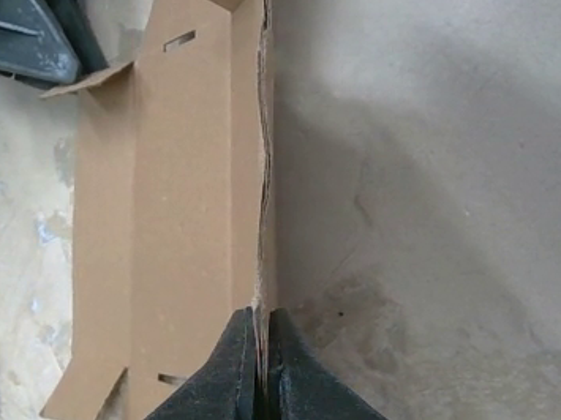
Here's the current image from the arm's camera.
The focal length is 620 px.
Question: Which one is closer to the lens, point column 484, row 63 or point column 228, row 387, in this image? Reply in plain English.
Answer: Of point column 484, row 63 and point column 228, row 387, the shallower in depth is point column 228, row 387.

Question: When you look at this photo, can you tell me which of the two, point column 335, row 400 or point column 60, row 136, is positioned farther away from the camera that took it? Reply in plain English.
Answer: Of point column 335, row 400 and point column 60, row 136, the camera is farther from point column 60, row 136.

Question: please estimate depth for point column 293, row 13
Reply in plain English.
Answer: The distance from the camera to point column 293, row 13 is 34.4 centimetres.

